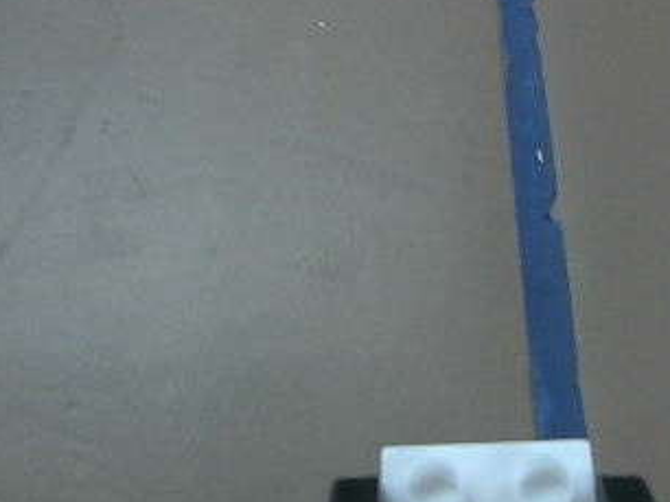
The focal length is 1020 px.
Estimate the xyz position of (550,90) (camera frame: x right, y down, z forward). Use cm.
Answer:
(5.2, -3.8, 24.1)

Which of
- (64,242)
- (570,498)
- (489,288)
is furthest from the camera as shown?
(64,242)

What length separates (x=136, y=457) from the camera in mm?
211

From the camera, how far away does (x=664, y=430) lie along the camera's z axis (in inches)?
7.75

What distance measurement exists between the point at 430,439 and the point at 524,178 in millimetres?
64

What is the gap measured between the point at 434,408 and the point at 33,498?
3.19 inches

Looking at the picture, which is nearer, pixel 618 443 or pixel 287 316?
pixel 618 443

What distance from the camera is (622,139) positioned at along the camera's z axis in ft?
0.758

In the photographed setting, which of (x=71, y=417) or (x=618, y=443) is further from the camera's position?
(x=71, y=417)

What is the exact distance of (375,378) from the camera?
0.694ft

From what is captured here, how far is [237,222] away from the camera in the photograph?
0.235 meters

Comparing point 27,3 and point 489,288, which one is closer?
point 489,288

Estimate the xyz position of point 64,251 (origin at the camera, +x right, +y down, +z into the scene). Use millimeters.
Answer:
(-61, 0, 238)

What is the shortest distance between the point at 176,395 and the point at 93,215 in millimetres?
51

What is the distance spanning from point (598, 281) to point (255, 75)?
3.95 inches

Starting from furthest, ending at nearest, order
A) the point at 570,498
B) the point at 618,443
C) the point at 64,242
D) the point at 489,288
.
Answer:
1. the point at 64,242
2. the point at 489,288
3. the point at 618,443
4. the point at 570,498

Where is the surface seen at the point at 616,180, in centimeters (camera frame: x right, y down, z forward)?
(6.3, -1.6, 22.6)

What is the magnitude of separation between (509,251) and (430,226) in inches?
0.73

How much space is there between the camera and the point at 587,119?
235mm

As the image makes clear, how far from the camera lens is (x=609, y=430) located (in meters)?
0.199

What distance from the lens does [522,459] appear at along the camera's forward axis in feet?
0.491

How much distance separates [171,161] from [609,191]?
10.3cm

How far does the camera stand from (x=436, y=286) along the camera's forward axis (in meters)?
0.220
